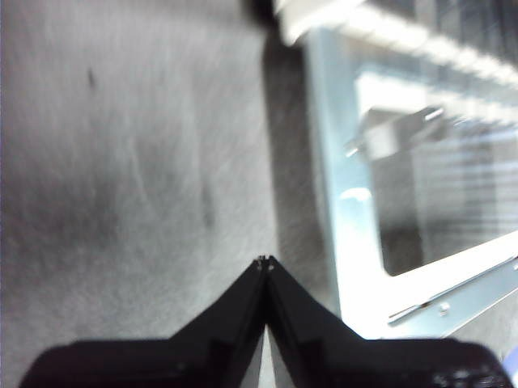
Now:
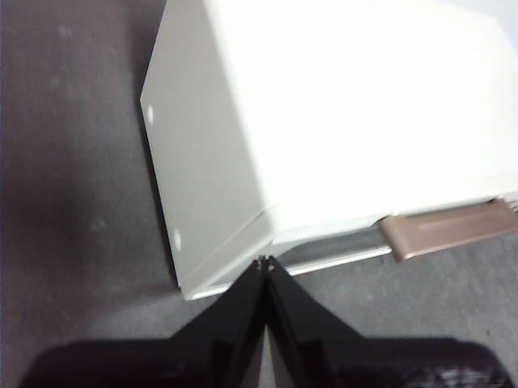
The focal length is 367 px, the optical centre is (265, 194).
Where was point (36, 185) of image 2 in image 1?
out of view
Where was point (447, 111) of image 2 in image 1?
out of view
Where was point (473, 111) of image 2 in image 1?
out of view
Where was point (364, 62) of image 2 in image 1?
out of view
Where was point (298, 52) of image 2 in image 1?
out of view
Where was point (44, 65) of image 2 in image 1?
out of view
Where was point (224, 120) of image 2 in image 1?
out of view
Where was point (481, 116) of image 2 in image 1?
out of view
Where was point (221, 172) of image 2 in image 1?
out of view
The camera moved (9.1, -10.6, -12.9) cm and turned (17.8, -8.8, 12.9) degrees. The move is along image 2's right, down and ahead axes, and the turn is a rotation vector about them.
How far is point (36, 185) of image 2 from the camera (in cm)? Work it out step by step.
In image 1: out of view, so can't triangulate
Estimated depth ~ 32.7 cm
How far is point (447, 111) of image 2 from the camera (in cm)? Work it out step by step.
In image 1: out of view, so can't triangulate
Estimated depth ~ 27.3 cm
